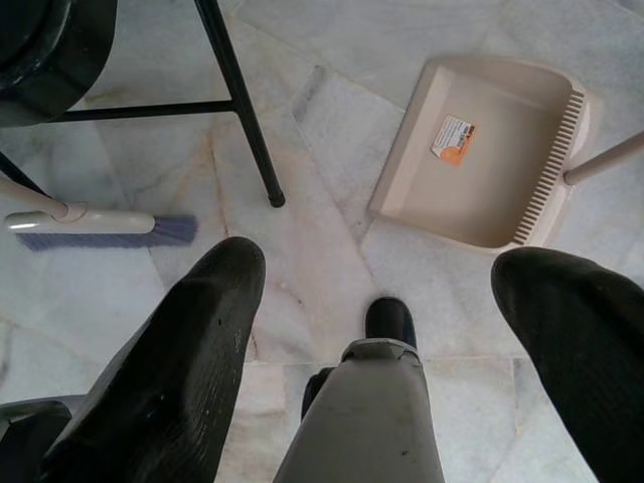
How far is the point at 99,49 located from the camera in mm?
269

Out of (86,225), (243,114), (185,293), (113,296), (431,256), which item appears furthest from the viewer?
(113,296)

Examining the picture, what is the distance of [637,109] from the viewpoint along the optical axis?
589 mm

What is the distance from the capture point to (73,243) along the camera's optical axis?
0.71m

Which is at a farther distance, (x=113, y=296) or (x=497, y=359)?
(x=113, y=296)

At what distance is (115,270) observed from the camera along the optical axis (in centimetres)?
69.4

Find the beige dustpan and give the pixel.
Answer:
(488,171)

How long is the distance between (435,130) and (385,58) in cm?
14.4

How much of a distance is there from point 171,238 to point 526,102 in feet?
1.95

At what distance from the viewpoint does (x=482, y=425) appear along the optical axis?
1.979 feet

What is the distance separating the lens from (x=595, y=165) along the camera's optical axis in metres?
0.45

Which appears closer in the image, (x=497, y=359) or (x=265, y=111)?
(x=497, y=359)

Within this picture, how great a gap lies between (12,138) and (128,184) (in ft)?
0.83

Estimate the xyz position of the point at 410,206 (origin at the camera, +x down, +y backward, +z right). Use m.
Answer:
(-0.053, -0.618, 0.132)

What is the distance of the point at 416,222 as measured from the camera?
616 millimetres

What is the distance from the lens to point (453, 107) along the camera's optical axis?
61.3cm

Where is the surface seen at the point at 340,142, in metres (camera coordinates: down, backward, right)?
(-0.159, -0.649, 0.027)

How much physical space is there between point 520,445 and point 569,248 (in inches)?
11.71
